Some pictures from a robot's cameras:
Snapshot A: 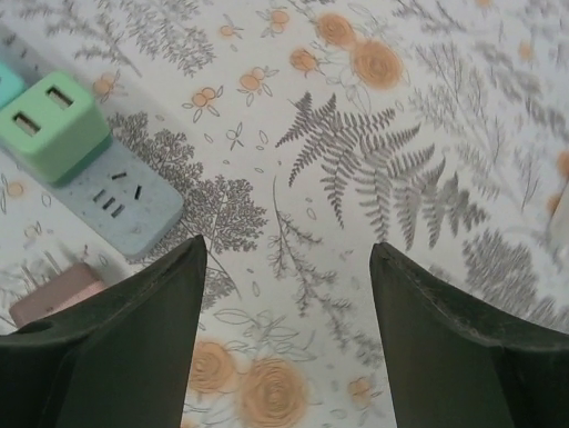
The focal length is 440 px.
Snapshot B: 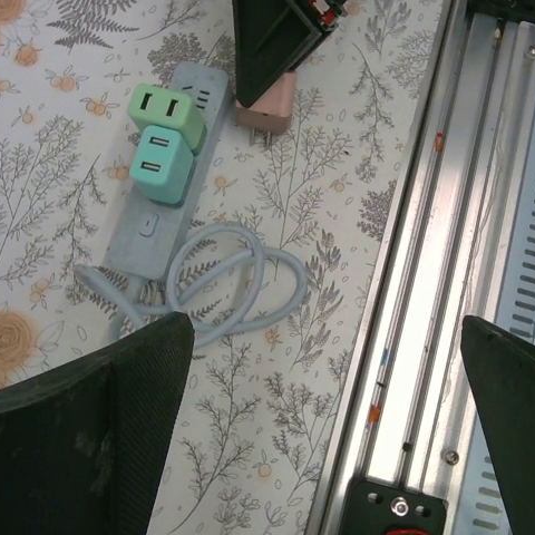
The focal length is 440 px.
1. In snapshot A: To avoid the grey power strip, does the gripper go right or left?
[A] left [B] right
B
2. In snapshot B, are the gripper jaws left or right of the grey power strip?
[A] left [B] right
B
